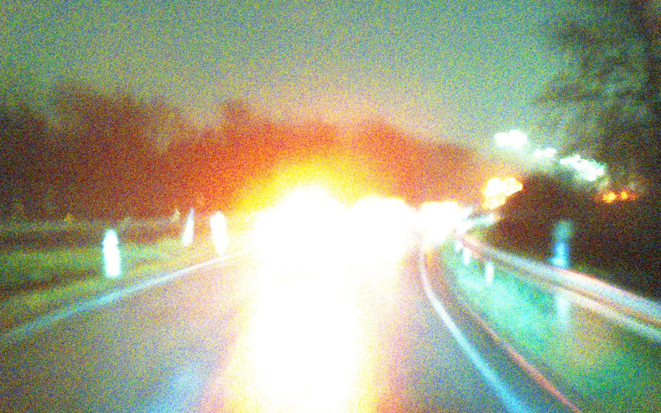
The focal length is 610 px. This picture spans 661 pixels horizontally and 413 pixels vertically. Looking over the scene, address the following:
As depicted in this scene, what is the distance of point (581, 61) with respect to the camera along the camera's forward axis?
2887cm

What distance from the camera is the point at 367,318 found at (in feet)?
26.6

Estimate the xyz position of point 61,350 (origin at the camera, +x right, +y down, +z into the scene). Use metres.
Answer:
(-2.77, 1.41, 6.26)

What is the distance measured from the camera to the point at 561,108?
31525 millimetres

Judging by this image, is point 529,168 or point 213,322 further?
point 529,168

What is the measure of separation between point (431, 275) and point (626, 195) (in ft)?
13.7

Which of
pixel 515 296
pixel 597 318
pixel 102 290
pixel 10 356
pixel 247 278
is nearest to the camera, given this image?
pixel 10 356

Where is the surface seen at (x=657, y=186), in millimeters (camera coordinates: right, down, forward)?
(5037, -290, 9446)

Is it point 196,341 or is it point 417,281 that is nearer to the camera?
point 196,341

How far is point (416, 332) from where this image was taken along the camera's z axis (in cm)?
719

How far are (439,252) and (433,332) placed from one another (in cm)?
1063

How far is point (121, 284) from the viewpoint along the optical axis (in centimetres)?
1120

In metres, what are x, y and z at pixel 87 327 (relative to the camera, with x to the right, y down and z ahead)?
(-2.97, 1.41, 7.44)

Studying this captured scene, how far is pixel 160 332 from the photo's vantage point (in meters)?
7.14

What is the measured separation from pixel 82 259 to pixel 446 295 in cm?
1037

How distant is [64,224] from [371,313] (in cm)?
2201

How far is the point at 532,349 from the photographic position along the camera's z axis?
20.9ft

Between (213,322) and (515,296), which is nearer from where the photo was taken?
(213,322)

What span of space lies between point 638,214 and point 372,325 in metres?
5.19

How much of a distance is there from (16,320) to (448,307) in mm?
5886

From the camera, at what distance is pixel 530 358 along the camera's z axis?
6.01m

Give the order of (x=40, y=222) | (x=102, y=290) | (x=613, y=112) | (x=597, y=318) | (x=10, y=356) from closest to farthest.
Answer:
1. (x=10, y=356)
2. (x=597, y=318)
3. (x=102, y=290)
4. (x=40, y=222)
5. (x=613, y=112)

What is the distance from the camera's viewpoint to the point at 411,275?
12.6 m
